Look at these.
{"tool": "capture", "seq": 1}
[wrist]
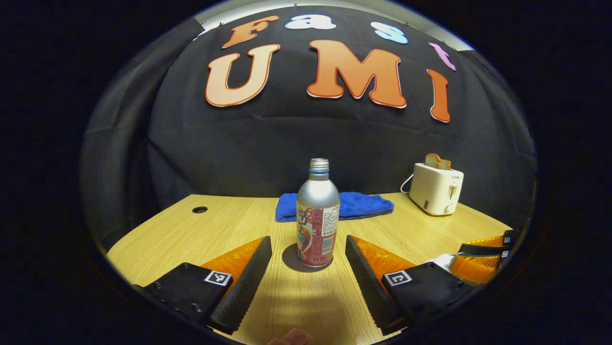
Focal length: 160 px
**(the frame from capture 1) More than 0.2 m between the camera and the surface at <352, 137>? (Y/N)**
Y

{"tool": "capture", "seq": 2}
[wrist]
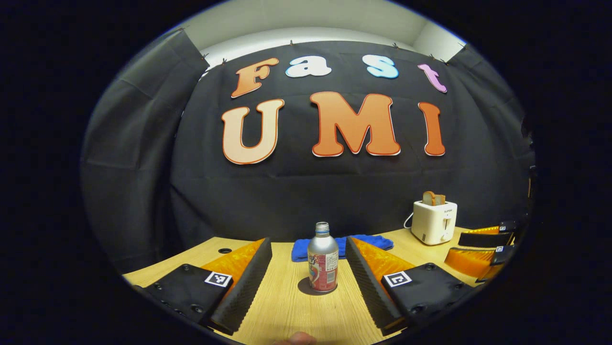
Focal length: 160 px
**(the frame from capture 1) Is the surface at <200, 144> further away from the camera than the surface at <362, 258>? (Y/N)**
Y

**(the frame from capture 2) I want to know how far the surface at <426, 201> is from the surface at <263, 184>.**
Just about 0.689 m.

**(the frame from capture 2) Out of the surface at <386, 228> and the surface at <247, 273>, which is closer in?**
The surface at <247, 273> is closer.

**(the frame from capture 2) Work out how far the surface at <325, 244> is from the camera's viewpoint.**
It's about 0.253 m away.

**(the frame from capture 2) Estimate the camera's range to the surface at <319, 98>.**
The camera is 0.593 m from the surface at <319, 98>.

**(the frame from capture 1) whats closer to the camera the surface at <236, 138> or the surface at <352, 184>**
Should be the surface at <236, 138>.

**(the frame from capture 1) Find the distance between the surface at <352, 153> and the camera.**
That's 0.521 m.

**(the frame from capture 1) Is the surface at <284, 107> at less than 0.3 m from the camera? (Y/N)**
N

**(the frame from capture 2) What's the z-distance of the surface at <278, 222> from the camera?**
The camera is 0.602 m from the surface at <278, 222>.

